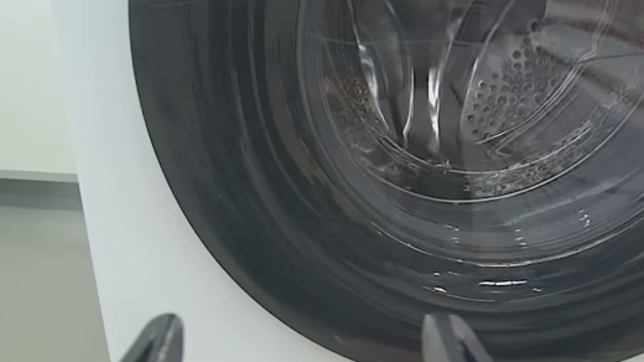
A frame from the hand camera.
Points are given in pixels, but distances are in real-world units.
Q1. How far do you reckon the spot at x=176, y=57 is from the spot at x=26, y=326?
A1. Roughly 66.6 centimeters

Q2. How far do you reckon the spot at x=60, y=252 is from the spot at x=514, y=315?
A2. Roughly 87.9 centimeters

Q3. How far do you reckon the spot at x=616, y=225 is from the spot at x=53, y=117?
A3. Roughly 106.1 centimeters

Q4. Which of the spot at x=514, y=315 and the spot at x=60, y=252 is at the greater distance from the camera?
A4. The spot at x=60, y=252

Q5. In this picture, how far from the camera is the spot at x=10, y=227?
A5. Roughly 115.0 centimeters

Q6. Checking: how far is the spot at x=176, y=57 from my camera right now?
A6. Roughly 37.9 centimeters

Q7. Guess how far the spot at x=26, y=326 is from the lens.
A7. Roughly 86.3 centimeters

